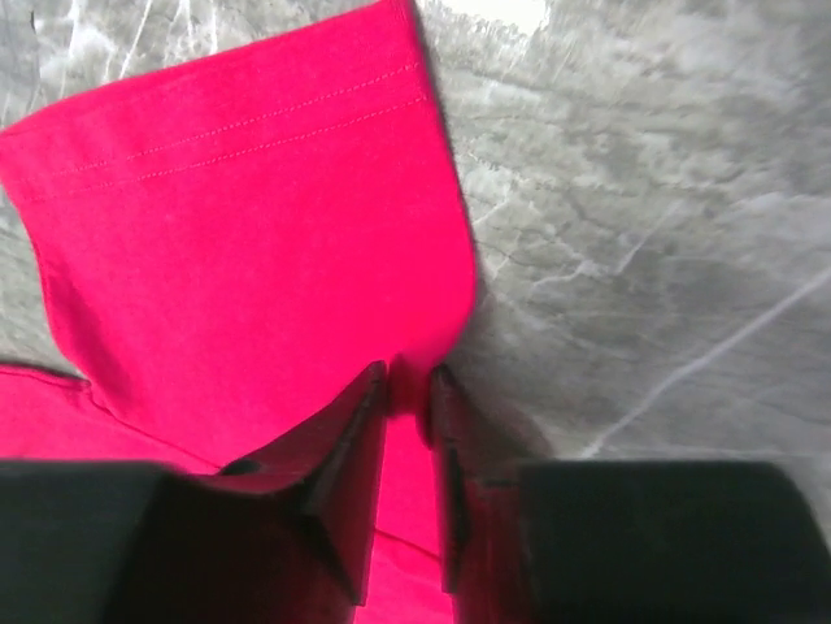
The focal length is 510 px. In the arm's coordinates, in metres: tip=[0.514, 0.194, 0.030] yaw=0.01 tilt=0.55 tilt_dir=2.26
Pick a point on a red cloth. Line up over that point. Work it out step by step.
Red cloth: at (243, 215)
Spot straight below the gripper: (414, 363)
Gap right in the image: about -0.056 m
Gap up in the image: about 0.040 m
Image right, in the arm's axes = (cos(yaw), sin(yaw)) = (cos(0.01), sin(0.01)) = (1.000, 0.010)
Image up, in the arm's axes = (-sin(yaw), cos(yaw)) = (-0.010, 1.000)
Move = gap right * image right + gap up * image up = -0.056 * (1.000, 0.010) + 0.040 * (-0.010, 1.000) = (-0.056, 0.039) m
Target = tip + move = (0.514, 0.194) + (-0.056, 0.039) = (0.458, 0.233) m
Distance to move = sqrt((-0.056)^2 + 0.039^2) = 0.068 m
Lined up before the move (within 0.02 m)? 0.068 >= 0.02, so no
